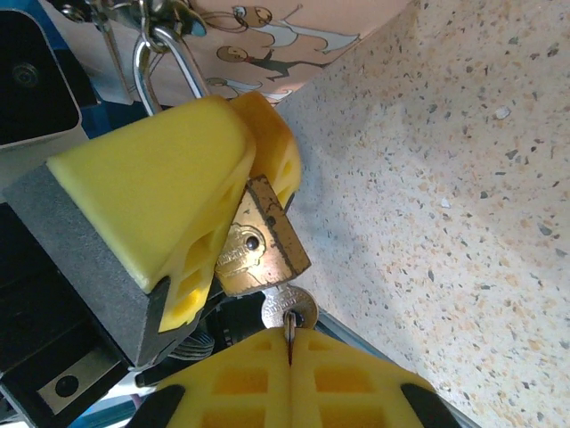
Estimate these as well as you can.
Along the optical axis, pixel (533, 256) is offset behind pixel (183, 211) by 4.1 cm.
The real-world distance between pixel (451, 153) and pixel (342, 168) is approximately 8.6 cm.
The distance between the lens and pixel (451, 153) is 13.3 cm.
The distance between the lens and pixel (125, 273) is 7.3 cm.
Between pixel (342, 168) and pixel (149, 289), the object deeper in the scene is pixel (342, 168).
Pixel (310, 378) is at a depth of 6.5 cm.
